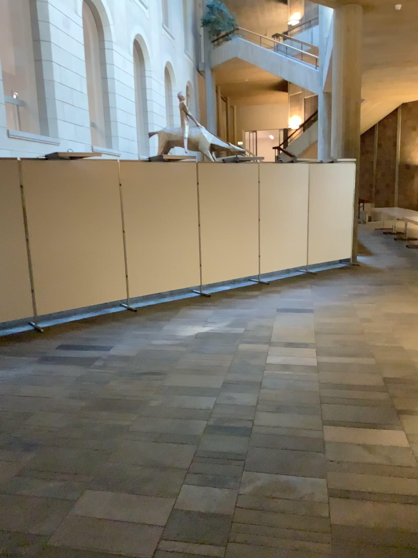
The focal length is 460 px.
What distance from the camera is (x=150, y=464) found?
2.66m

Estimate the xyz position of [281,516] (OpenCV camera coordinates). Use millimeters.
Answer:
(347, 1161, 2205)

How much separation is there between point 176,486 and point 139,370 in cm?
167

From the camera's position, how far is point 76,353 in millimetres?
4500

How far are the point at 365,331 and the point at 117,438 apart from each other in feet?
9.96

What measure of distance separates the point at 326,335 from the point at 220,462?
8.15 feet

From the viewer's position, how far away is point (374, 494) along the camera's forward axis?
7.68 feet

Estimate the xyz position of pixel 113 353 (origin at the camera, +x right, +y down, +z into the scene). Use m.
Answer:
(-0.92, 0.78, 4.49)

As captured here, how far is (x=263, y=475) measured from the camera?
8.31 feet

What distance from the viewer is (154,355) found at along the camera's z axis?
4418 mm

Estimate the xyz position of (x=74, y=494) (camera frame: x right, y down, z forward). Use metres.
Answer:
(-0.70, 1.16, 2.41)

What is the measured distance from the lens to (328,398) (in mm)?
3402

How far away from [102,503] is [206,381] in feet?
5.17

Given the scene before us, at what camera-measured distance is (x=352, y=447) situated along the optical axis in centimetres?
278

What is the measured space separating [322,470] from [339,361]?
1.67m

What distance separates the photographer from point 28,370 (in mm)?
4094

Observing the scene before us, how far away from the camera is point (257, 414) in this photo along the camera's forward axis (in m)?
3.21
